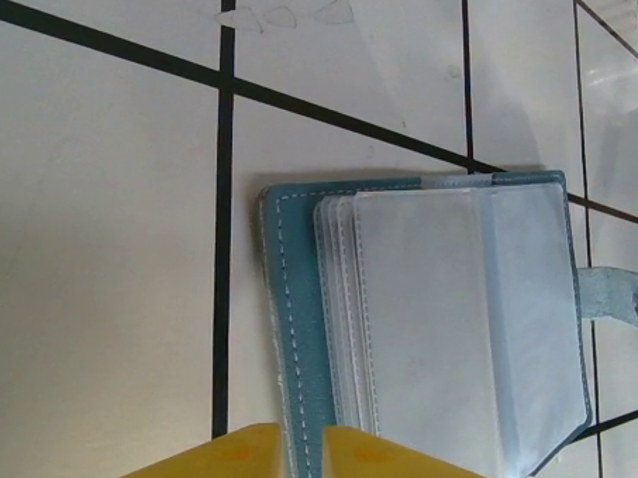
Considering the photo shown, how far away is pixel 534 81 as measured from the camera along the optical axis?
23.2cm

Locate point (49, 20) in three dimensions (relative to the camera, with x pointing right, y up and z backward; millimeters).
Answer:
(-47, 38, -95)

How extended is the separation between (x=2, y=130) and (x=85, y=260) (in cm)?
2.5

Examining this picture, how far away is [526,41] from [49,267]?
0.679ft

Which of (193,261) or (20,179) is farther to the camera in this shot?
(193,261)

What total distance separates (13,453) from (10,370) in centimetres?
1.3

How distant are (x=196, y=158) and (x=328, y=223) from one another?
32 mm

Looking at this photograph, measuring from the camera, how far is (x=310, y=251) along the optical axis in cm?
12.4

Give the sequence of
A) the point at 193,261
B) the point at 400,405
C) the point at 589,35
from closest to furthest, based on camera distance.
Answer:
the point at 193,261
the point at 400,405
the point at 589,35

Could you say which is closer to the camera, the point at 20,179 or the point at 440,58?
the point at 20,179

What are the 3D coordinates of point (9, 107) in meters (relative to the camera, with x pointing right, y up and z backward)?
(-0.051, 0.022, -0.089)

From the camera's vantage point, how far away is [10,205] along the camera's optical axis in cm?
8.8

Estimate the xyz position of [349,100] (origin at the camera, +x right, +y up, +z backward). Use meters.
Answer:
(0.008, 0.037, -0.149)

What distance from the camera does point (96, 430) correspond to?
9.4 centimetres

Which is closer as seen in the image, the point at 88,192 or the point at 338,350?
the point at 88,192

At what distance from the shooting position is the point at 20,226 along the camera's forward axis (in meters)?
0.089

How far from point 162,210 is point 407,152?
83mm

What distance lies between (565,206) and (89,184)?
0.188 m

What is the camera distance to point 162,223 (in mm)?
107

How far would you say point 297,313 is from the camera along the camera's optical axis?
0.400ft

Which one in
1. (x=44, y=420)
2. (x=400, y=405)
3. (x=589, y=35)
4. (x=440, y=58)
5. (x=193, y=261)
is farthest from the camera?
(x=589, y=35)

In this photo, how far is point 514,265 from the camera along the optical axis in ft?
0.608

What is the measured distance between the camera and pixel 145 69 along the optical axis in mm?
107
